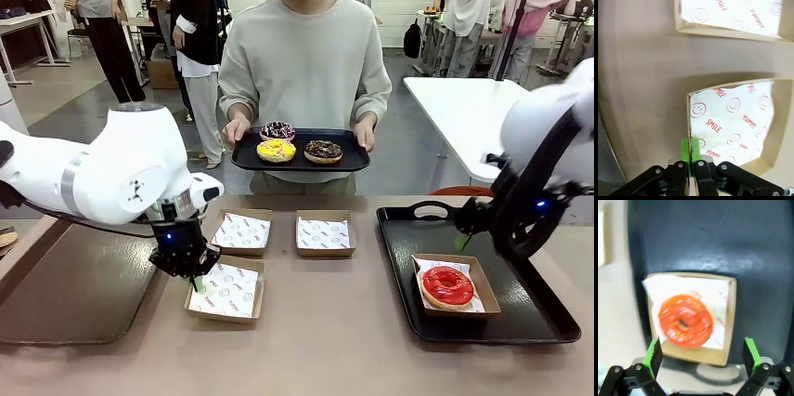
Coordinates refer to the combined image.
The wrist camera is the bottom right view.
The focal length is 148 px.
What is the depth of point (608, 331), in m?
0.338
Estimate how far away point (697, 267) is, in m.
0.228
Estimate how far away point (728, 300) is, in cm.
20.2
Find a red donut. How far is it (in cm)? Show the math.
Location: (685, 320)
Edge pixels: (669, 298), (702, 345)
Size in the image = √((702 - 669)² + (345 - 298)²) = 57 px
True size ≈ 9.0 cm
Distance = focal length × true size / size in the image = 148 × 9.0 / 57 = 23.4 cm
